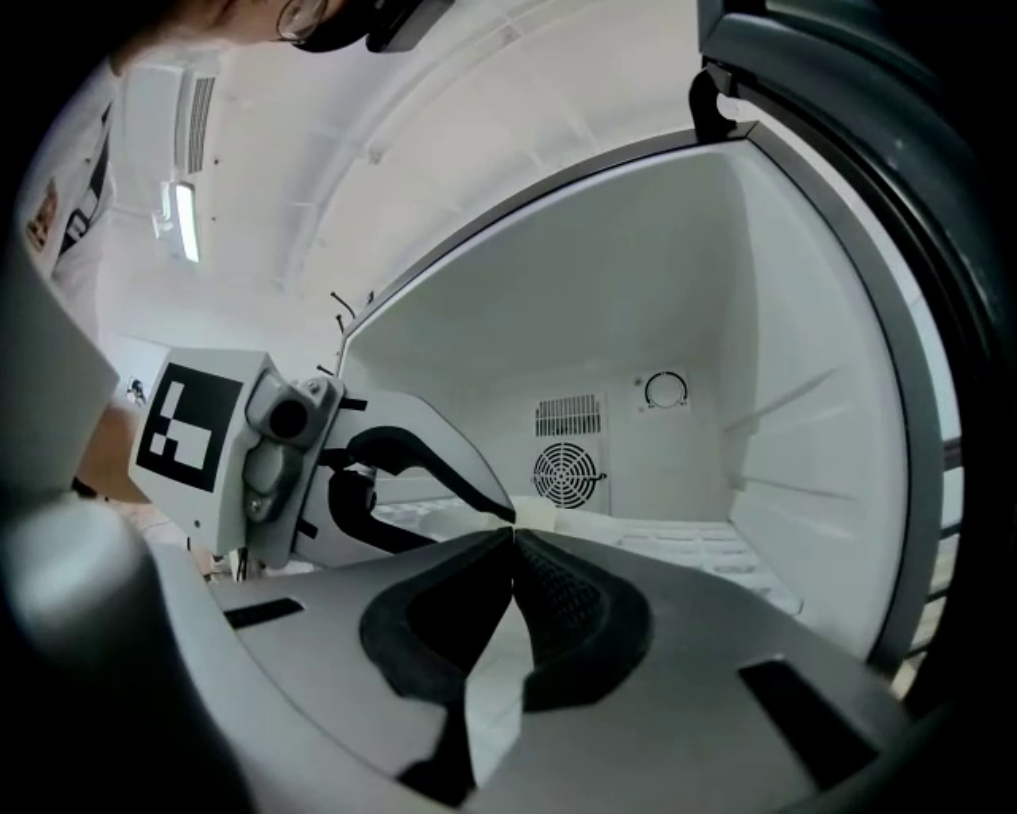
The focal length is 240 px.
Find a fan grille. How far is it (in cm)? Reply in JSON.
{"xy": [571, 472], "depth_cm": 30.1}
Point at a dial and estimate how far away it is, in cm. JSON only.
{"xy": [666, 390], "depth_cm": 24.4}
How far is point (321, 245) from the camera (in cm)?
267.3
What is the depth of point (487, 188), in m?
2.336
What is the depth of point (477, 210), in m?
2.644
